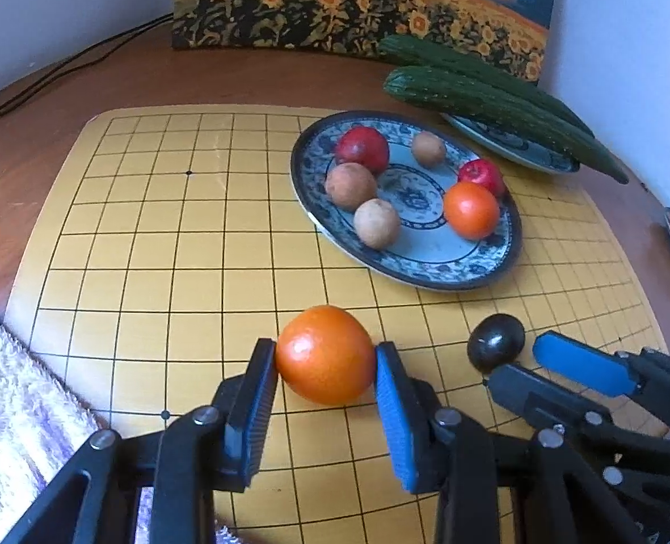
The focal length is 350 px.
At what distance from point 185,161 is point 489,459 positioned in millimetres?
207

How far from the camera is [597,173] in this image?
1.114 ft

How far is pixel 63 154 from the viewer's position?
0.176m

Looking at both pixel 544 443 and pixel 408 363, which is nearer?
pixel 544 443

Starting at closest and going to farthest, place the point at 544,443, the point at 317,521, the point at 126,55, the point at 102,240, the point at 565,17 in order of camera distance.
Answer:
the point at 544,443 < the point at 317,521 < the point at 102,240 < the point at 126,55 < the point at 565,17

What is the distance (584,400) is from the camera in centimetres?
9.5

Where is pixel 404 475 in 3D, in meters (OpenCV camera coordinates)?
(0.017, 0.048, 0.071)

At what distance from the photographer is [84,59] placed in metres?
0.255

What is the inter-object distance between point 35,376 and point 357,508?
0.137 meters

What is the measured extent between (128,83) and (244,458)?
0.316 m

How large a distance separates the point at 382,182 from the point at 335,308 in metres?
0.114

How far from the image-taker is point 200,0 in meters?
0.256

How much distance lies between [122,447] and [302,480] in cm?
7.1

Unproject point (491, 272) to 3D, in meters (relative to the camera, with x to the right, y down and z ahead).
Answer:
(0.083, 0.001, 0.172)

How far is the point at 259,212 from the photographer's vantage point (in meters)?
0.178

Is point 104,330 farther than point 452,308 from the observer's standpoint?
No

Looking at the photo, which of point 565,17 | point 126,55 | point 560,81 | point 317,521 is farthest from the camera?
point 560,81

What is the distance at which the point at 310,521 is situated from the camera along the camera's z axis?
0.342ft

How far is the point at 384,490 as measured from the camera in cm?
11.6

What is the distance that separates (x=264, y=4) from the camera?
27.7 cm

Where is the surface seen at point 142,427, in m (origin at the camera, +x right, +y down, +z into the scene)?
(-0.073, 0.061, 0.108)

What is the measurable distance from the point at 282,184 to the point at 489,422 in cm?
16.7
